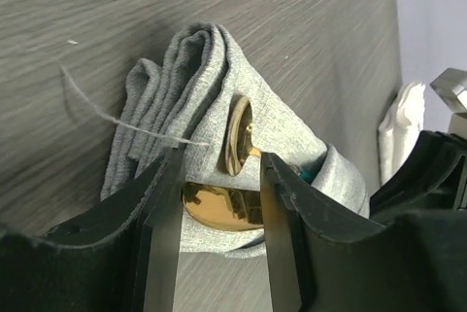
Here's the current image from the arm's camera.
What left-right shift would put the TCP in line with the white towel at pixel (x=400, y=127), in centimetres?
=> right: 23.5 cm
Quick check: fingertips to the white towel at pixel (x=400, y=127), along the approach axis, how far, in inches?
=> roughly 8.9 in
